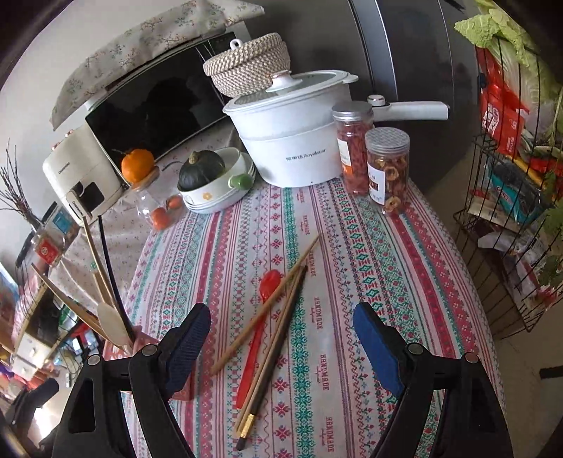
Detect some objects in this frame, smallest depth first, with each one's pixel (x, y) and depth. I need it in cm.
- wooden chopstick: [106, 291], 15.2 cm
- clear jar with lid: [388, 148], 21.0 cm
- clear jar with lid: [353, 119], 23.6 cm
- wooden chopstick: [267, 305], 26.4 cm
- white electric cooking pot: [287, 128], 28.1 cm
- red plastic spoon: [272, 279], 29.1 cm
- orange pumpkin: [137, 164], 36.0 cm
- dark green pumpkin: [202, 167], 37.2 cm
- white bowl: [236, 166], 37.6 cm
- white bowl: [219, 205], 39.9 cm
- clear jar with lid: [161, 207], 44.9 cm

